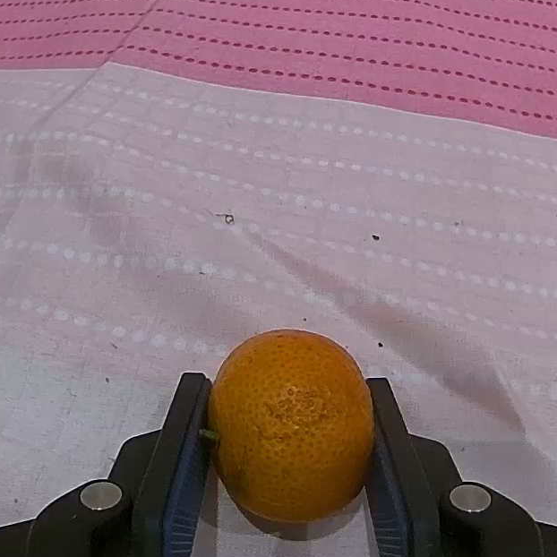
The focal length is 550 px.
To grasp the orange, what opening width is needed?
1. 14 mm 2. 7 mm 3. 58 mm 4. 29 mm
4
